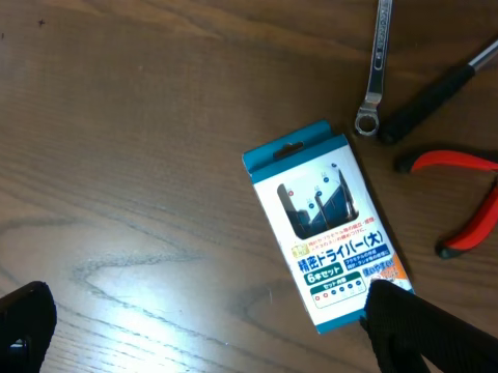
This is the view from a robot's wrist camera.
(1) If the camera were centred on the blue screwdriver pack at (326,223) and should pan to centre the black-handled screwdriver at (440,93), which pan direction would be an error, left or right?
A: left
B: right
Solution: A
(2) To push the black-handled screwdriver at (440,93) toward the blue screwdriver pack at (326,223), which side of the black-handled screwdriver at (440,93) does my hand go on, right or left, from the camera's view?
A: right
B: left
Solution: A
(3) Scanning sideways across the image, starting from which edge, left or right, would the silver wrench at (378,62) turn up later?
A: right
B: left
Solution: B
